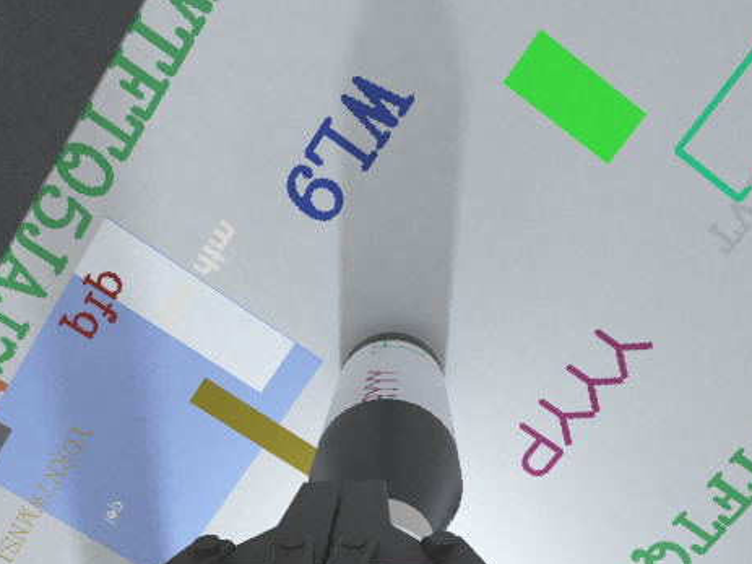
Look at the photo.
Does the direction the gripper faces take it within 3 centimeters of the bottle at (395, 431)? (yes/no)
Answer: Yes
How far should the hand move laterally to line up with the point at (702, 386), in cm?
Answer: 15.8 centimeters right, roughly.
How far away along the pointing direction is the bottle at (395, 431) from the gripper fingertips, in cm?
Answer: Close to 6.4 centimeters.
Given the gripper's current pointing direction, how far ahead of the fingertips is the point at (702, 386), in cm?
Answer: 18.2 centimeters more.
